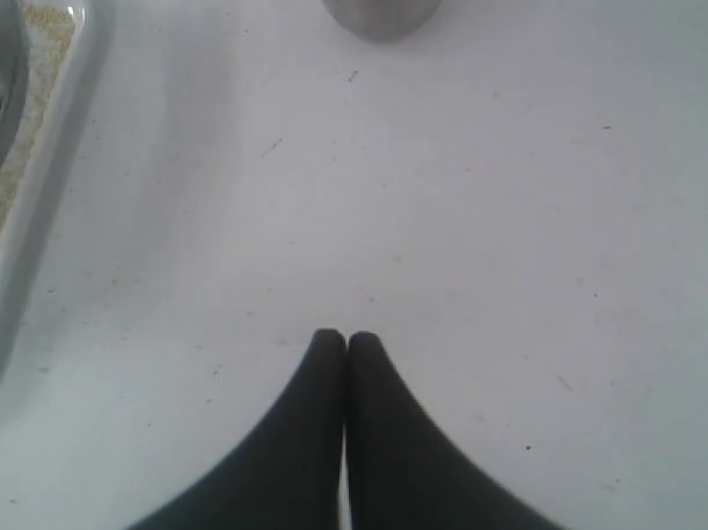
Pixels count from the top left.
So how far is pixel 351,294 from the small rounded steel cup @ 381,13? (in meters) 0.157 m.
What's the distance between pixel 165,116 and pixel 436,397? (in meters) 0.214 m.
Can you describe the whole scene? A dark gripper points in from the bottom over a pale, mostly bare surface marked with small specks and scratches. Part of a light-rimmed tray with a speckled tan inside and a grey object on it shows at the upper left. A rounded grey metallic object is cut off by the top edge.
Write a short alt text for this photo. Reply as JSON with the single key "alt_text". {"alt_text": "A dark two-fingered gripper over a scuffed, pale surface, with a tray and a grey metallic object at the edges."}
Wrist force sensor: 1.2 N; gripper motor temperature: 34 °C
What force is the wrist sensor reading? The wrist force sensor reads 1.2 N.
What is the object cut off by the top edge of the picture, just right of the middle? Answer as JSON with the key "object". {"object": "a rounded, grey metallic object, possibly a cup"}
